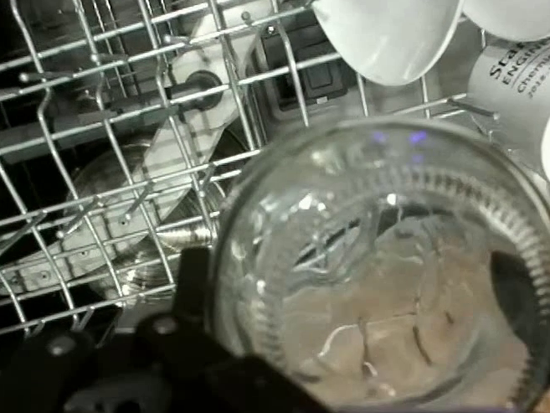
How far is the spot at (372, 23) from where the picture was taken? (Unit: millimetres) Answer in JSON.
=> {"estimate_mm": 348}
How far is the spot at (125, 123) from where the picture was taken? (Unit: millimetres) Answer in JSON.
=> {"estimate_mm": 415}
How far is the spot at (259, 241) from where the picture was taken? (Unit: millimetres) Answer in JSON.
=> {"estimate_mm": 137}
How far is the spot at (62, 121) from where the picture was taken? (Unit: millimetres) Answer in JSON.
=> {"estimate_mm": 410}
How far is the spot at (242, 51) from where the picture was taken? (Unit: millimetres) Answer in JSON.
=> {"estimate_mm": 445}
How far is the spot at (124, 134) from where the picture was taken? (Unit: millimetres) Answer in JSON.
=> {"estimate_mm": 437}
